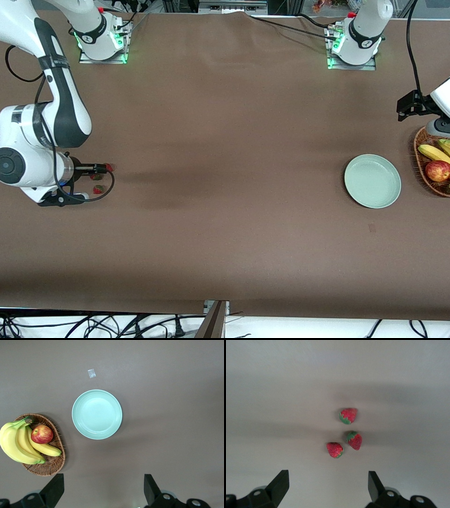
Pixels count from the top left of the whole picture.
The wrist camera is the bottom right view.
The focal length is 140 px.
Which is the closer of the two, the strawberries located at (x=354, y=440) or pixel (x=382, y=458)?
Looks like the strawberries located at (x=354, y=440).
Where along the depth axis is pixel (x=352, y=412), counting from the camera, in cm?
I'd say 25.4 cm.
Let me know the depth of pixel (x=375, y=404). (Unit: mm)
Estimated at 267 mm.
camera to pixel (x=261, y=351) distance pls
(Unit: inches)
Around 9.0 in.
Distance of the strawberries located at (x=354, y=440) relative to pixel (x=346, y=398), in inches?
Best guess: 3.3 in.
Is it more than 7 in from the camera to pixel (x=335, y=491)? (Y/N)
Y
